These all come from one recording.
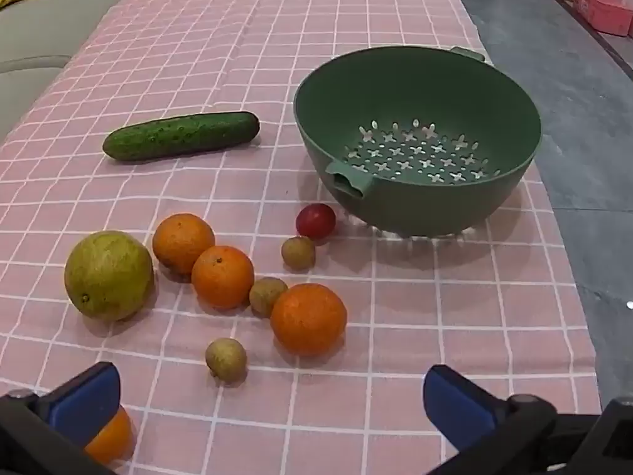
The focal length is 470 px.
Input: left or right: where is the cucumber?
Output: left
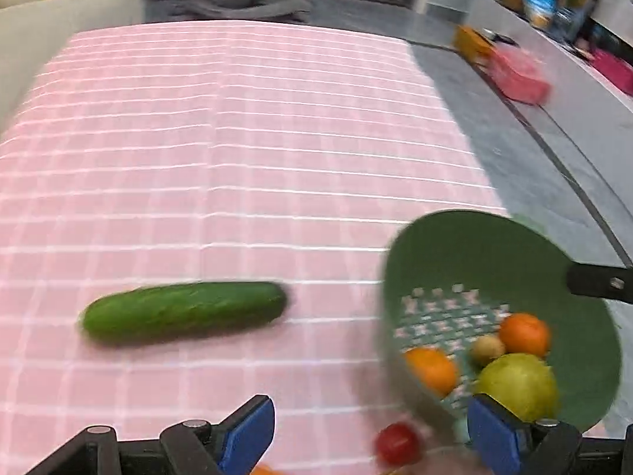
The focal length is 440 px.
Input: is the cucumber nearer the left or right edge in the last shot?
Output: left
